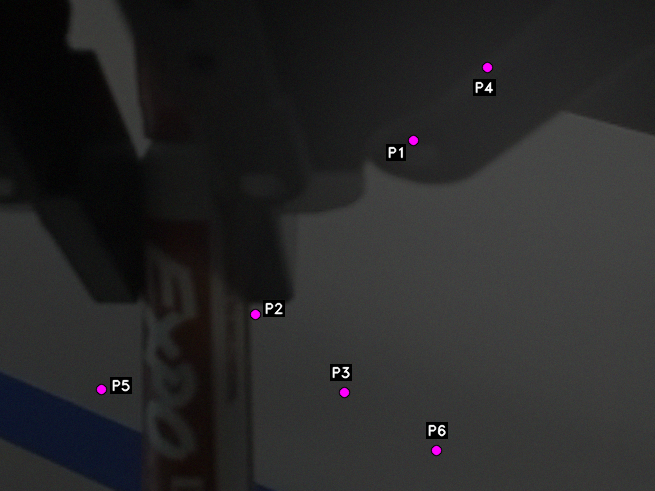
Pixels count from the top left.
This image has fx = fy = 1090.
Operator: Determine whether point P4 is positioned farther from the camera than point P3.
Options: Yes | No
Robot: No
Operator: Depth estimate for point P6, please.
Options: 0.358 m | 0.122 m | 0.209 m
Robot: 0.358 m
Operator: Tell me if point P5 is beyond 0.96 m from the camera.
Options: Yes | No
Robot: No
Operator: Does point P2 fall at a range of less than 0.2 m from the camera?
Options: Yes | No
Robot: No
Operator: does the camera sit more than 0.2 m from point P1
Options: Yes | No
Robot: No
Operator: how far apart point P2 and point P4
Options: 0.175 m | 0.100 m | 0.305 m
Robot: 0.305 m
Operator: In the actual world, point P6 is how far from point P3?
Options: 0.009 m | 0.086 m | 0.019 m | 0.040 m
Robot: 0.040 m
